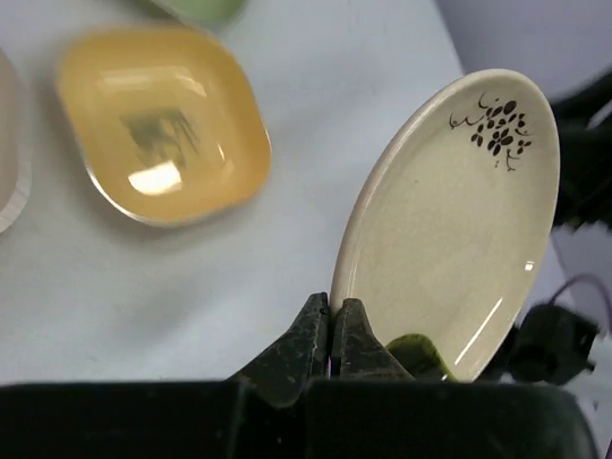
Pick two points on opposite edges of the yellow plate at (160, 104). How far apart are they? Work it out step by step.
Real size ≈ 13.8 cm
Edges: (82, 150), (249, 87)
Size in the image = √((249 - 82)² + (150 - 87)²) = 178 px
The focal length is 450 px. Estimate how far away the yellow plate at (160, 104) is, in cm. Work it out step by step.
Depth = focal length · real size / size in the image = 450 · 13.8 / 178 = 34.9 cm
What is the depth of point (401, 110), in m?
0.551
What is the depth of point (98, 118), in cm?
32.2
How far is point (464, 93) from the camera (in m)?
0.151
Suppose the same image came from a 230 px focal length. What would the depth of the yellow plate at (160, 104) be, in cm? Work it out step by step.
Depth = focal length · real size / size in the image = 230 · 13.8 / 178 = 17.8 cm
